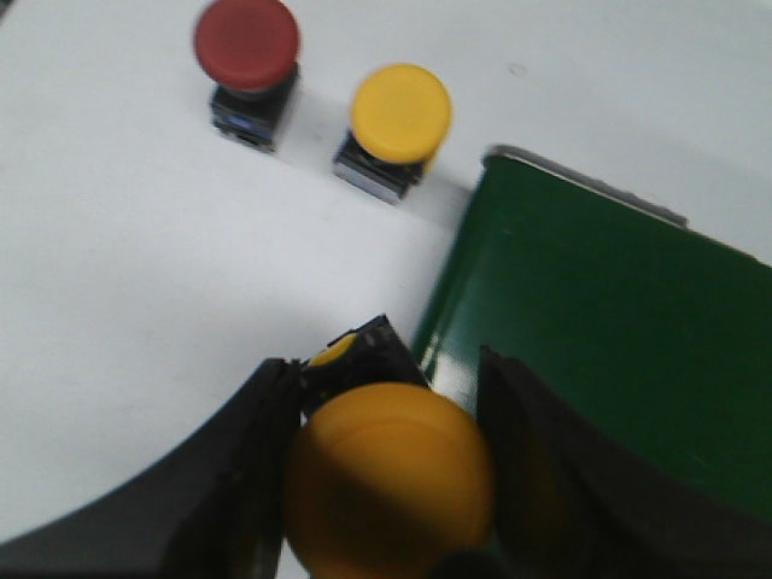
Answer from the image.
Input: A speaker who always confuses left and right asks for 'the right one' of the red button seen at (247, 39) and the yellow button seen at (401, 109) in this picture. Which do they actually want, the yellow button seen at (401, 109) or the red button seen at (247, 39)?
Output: the red button
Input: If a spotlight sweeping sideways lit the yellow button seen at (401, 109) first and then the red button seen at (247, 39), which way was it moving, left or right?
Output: left
